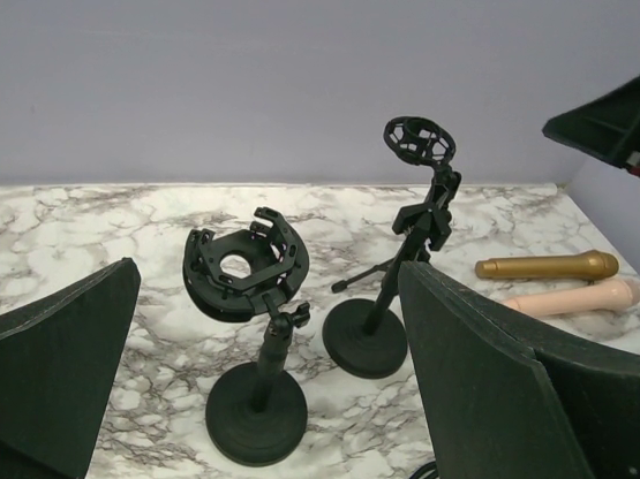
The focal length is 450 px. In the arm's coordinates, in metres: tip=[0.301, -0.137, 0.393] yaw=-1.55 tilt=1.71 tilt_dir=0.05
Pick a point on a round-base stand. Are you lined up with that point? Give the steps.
Round-base stand: pixel (370, 356)
Spot straight below the gripper: below the image
Gap right in the image ≈ 0.170 m
Gap up in the image ≈ 0.196 m
Image right, in the arm's axes = (cos(yaw), sin(yaw)) = (cos(-1.55), sin(-1.55)) = (0.021, -1.000)
Image up, in the arm's axes = (-sin(yaw), cos(yaw)) = (1.000, 0.021)
Move = gap right × image right + gap up × image up = 0.170 × (0.021, -1.000) + 0.196 × (1.000, 0.021) = (0.200, -0.166) m
Goal = tip + move = (0.301, -0.137) + (0.200, -0.166) = (0.501, -0.303) m
Distance to move = √(0.200² + (-0.166)²) = 0.260 m
Lined up (within 0.02 m)? 0.260 ≥ 0.02, so no
